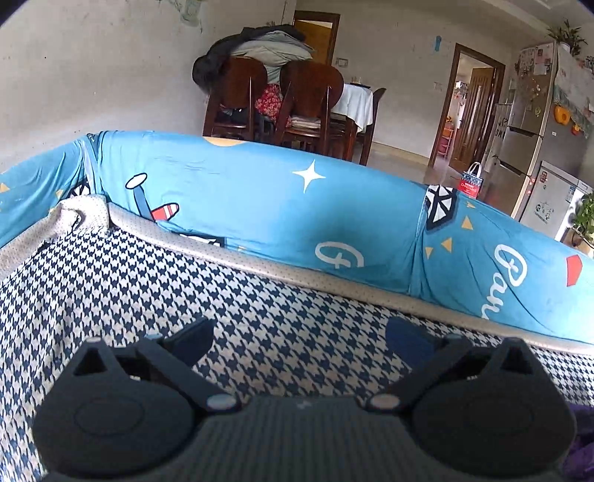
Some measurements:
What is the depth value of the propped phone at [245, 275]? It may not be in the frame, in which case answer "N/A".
N/A
